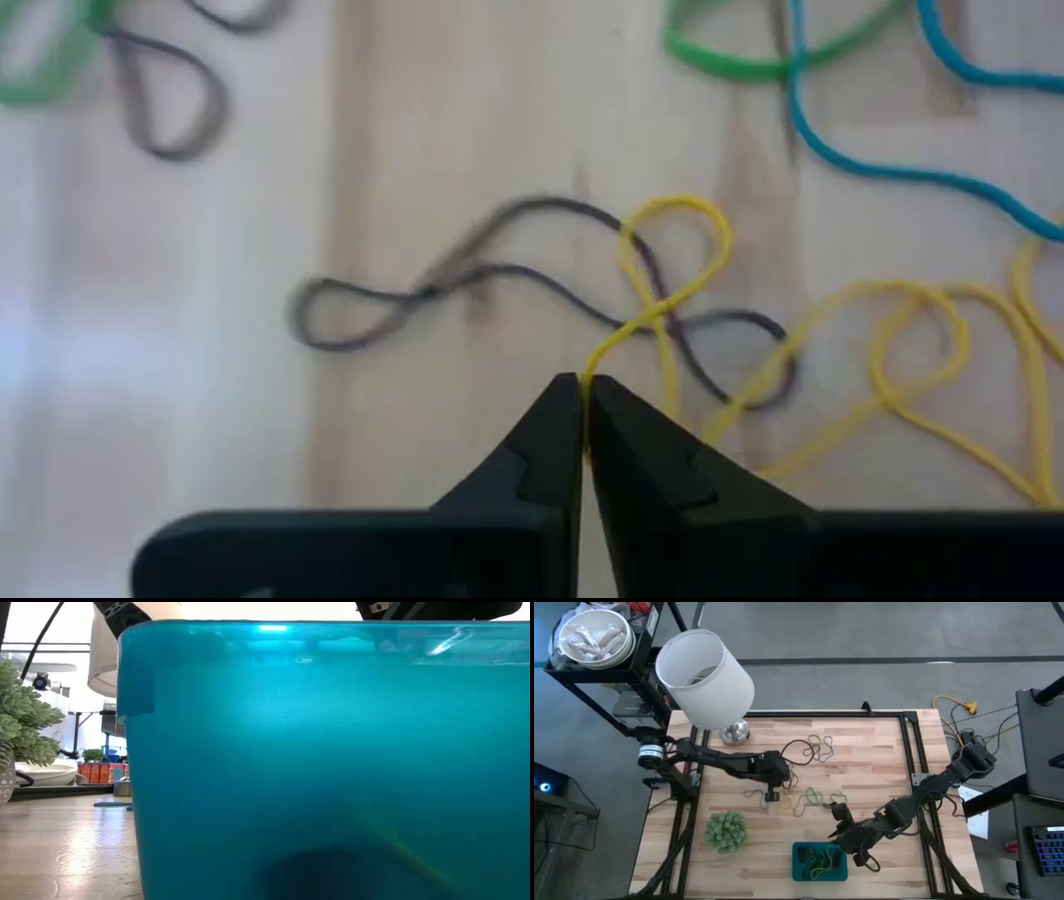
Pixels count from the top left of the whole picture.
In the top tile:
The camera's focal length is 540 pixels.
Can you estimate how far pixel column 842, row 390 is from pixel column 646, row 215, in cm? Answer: About 6.5 centimetres
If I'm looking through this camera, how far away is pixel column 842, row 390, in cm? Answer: About 12.9 centimetres
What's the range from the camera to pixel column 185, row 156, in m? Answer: About 0.173 metres
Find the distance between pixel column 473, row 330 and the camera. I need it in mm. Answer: About 147 millimetres
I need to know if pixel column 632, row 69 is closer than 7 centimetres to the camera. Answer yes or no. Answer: No
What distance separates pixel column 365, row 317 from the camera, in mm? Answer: About 153 millimetres
